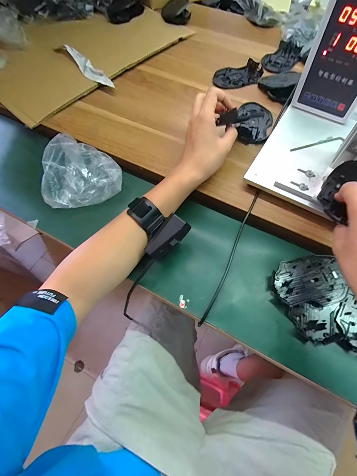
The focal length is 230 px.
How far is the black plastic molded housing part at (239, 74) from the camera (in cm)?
53.3
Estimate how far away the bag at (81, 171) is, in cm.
40.8
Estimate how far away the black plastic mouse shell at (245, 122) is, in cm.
46.5
